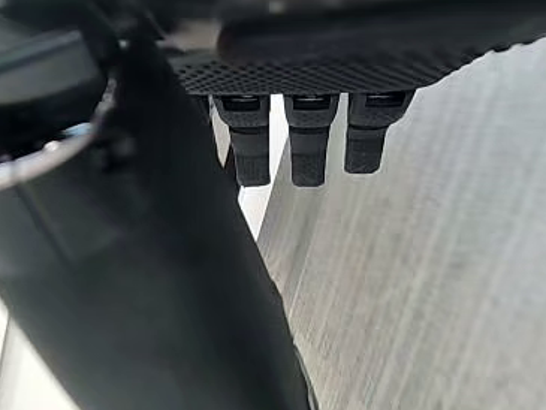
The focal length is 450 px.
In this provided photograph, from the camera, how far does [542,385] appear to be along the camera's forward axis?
672 millimetres

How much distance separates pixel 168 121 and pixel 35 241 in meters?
0.02

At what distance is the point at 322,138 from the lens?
6.45 inches

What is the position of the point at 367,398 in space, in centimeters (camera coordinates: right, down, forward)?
(20.2, 42.2, 96.5)

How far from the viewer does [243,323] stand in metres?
0.06

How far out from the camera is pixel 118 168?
46mm

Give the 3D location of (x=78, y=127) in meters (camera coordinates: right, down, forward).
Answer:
(-0.022, -0.008, 0.050)

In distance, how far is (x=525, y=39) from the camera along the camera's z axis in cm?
6.3

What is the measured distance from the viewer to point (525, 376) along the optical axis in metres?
0.70

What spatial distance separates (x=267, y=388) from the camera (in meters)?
0.06

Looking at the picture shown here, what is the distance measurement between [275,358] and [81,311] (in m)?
0.03

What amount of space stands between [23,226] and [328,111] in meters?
0.12

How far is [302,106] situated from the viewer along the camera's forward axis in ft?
0.47

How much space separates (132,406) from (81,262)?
20 mm

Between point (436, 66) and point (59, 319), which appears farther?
point (436, 66)

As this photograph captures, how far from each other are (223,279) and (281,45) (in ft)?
0.10

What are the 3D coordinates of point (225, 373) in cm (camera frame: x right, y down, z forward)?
(-0.6, 2.2, 5.7)

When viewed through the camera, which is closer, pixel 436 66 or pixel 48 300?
pixel 48 300

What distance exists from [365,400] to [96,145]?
3.420 ft

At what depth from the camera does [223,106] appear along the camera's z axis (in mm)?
129
